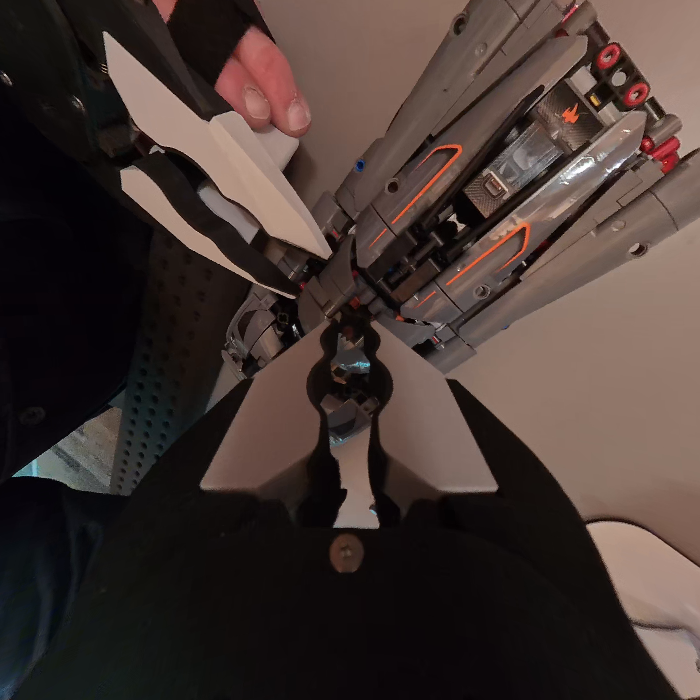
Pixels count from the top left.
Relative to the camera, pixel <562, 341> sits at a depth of 19 centimetres.
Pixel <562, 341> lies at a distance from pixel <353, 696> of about 21 centimetres.
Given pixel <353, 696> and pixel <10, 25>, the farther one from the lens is pixel <10, 25>.
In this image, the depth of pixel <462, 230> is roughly 13 centimetres.
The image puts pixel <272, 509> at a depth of 6 centimetres.
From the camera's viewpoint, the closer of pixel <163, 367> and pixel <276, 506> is pixel <276, 506>.
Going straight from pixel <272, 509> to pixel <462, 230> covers 13 centimetres.
